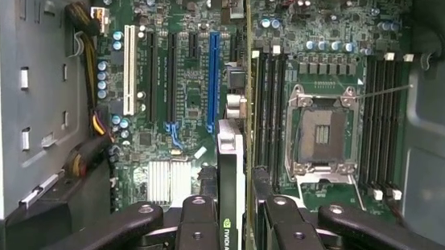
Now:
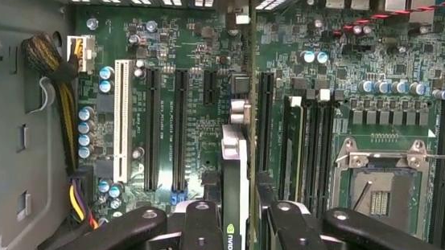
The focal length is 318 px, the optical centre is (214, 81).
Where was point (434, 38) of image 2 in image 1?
[360, 10]
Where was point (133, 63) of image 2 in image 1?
[138, 29]
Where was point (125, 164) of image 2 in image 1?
[132, 102]
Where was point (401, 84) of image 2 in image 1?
[334, 44]
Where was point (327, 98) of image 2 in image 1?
[278, 52]
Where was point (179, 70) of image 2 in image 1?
[170, 33]
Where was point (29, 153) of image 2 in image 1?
[67, 85]
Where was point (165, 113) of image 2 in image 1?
[161, 66]
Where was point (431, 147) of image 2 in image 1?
[360, 92]
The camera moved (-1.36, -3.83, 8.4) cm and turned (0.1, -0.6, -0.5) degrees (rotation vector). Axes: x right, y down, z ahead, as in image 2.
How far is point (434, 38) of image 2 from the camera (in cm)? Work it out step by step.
Same point in image 1: (360, 10)
Lens distortion: small
With the camera's turn undone = (360, 10) rotated by (-0.1, 0.6, 0.5) degrees = (365, 12)
Shift in x = 365 − 434 = -69 px
Pixels from centre = 365 − 214 = 151 px
Depth = (focal length × move right − pixels from centre × move ahead) / shift = (318 × (-1.36) − 151 × 8.4) / (-69) = (-432.48 − 1268.4) / (-69) = -1700.88 / (-69) = 24.7 cm
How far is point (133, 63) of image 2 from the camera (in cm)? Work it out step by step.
Same point in image 1: (138, 29)
Lens distortion: small
With the camera's turn undone = (138, 29) rotated by (-0.1, 0.6, 0.5) degrees = (142, 29)
Shift in y = 29 − 63 = -34 px
Pixels from centre = 29 − 81 = -52 px
Depth = (focal length × move down − pixels from centre × move ahead) / shift = (318 × (-3.83) − (-52) × 8.4) / (-34) = (-1217.94 − (-436.8)) / (-34) = -781.14 / (-34) = 23.0 cm
